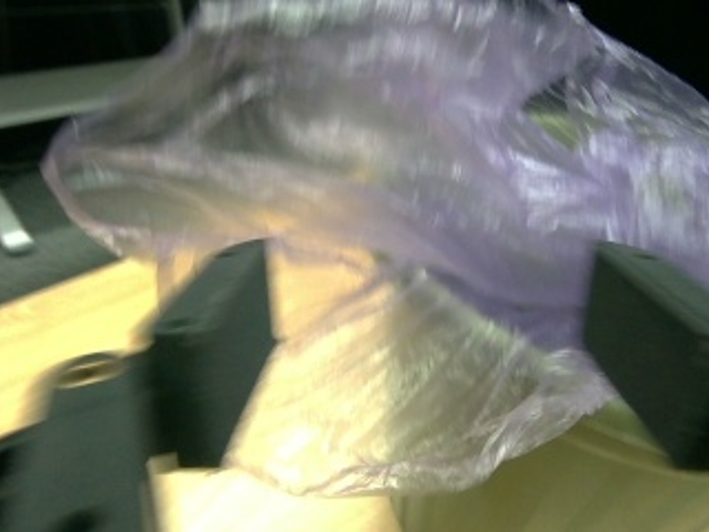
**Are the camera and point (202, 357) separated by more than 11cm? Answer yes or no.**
no

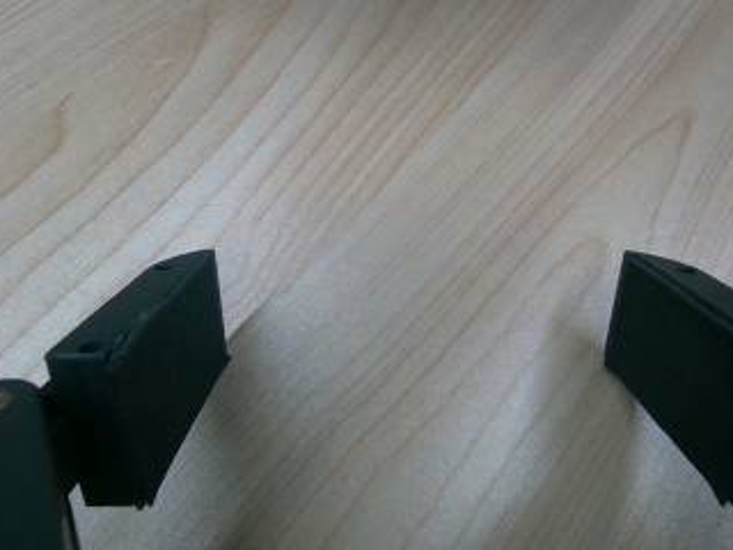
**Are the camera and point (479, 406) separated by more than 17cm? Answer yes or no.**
no

